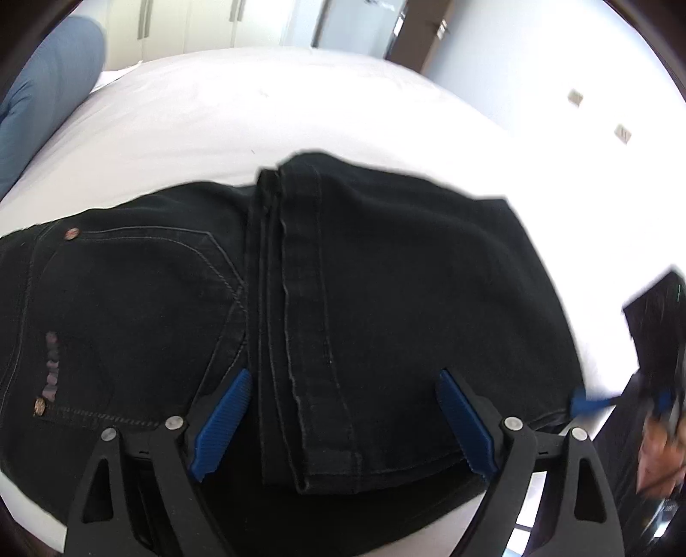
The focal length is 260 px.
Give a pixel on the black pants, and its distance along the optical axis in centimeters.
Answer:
[386,300], 14.3 centimeters

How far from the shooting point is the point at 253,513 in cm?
8.1

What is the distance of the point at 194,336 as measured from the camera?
0.116 metres

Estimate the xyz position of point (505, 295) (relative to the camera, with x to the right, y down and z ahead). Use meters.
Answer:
(0.118, -0.001, 0.165)

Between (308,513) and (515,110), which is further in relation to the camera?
(515,110)

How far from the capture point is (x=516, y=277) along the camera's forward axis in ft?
0.578

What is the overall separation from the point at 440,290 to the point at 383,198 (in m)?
0.081

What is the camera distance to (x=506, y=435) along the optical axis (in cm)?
6.3

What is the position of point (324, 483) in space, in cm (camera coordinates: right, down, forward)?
(-0.6, 7.4, 8.6)

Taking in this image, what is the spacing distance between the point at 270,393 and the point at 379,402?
0.159ft

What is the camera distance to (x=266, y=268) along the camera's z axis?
0.138 meters

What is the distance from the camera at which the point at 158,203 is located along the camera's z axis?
15.2 centimetres

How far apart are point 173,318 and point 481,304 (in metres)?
0.183

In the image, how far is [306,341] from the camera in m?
0.121

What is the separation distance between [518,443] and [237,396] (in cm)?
10.0

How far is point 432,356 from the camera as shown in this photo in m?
0.132

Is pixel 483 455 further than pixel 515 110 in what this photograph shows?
No

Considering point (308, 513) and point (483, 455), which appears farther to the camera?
point (308, 513)
